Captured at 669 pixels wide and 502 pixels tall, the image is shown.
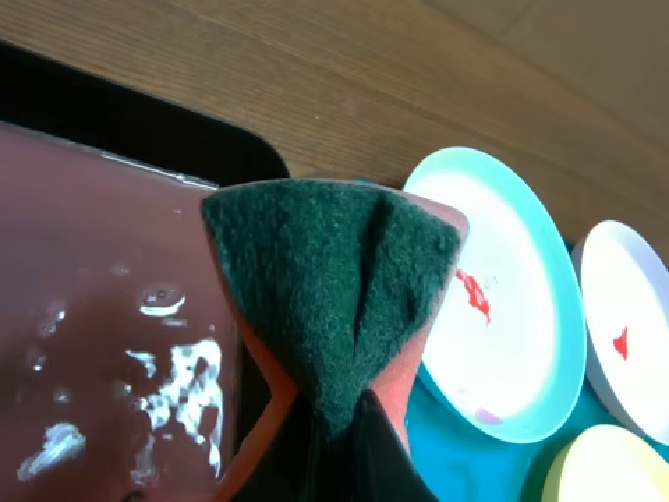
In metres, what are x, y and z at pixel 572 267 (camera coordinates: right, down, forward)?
(0.177, 0.012, 0.335)

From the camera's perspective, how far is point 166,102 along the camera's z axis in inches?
7.22

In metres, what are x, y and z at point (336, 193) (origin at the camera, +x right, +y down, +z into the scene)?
(0.000, -0.012, 0.093)

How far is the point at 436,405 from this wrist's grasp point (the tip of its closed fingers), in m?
0.178

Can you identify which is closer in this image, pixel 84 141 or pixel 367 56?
pixel 84 141

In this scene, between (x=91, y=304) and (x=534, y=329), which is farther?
(x=534, y=329)

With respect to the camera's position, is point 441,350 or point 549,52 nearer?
point 441,350

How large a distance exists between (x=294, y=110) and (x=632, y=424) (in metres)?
0.329

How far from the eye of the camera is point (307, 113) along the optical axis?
0.967 feet

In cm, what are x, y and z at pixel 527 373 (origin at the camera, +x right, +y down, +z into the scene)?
(12.8, 8.1, 30.0)

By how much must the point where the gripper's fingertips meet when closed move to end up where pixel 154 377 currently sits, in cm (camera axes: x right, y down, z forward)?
(-7.0, 1.6, 8.3)

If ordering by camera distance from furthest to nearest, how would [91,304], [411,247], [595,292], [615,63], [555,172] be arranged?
[615,63] → [555,172] → [595,292] → [91,304] → [411,247]

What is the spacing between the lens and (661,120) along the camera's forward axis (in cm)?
67.5

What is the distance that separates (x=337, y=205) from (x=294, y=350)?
0.030m

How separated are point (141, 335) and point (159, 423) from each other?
0.115 feet

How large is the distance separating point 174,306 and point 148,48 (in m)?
0.146

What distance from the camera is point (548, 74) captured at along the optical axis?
0.571 meters

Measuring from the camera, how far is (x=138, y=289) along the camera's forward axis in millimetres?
188

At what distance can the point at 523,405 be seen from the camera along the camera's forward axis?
0.288 m

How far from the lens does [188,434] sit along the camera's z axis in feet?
0.582

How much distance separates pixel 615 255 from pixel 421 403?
283 mm

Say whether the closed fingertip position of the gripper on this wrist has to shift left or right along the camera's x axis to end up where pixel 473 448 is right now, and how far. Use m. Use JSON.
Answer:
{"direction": "right", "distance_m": 0.081}

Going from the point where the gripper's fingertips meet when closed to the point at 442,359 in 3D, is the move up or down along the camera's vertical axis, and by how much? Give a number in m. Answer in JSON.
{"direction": "down", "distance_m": 0.028}

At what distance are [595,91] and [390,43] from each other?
0.380 m

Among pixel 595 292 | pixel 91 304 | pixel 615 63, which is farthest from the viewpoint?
pixel 615 63

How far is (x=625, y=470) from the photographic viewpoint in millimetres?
314

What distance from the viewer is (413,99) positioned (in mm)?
372
